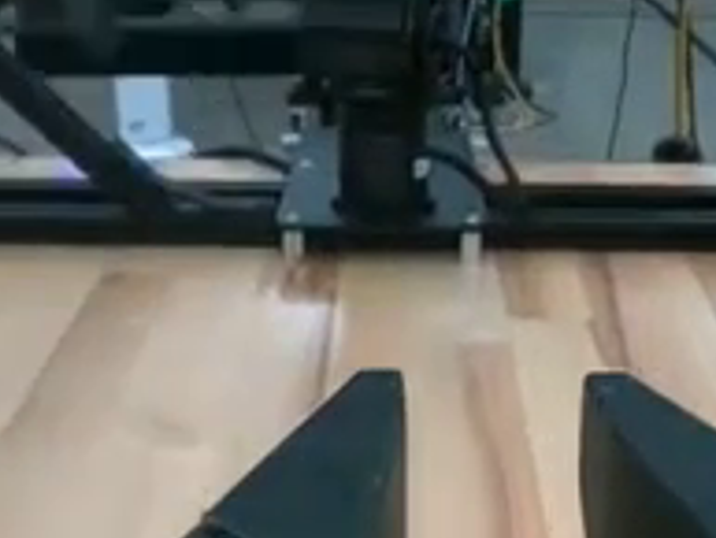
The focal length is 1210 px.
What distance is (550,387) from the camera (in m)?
0.564

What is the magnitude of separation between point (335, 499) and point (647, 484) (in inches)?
0.92

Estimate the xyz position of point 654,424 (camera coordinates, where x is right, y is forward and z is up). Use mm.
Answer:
(23, 92, -12)

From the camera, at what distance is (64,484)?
48.9 centimetres

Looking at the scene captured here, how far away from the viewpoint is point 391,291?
0.669 m

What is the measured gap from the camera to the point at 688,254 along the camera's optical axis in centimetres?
71.5

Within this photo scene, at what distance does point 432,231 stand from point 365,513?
25.30 inches

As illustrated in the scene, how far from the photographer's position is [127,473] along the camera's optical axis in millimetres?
497

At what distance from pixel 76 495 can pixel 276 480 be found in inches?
16.64

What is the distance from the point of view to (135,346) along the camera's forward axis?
0.606 m

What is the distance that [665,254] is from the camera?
2.345 ft

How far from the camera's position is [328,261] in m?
0.709

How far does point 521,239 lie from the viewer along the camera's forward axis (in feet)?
2.386

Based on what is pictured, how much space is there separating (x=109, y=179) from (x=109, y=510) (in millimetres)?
294

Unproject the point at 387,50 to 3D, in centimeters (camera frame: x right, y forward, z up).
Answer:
(1.8, 67.7, 12.5)

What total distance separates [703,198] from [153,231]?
0.349m

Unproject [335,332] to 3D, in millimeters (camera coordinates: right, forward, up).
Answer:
(-11, 619, -32)
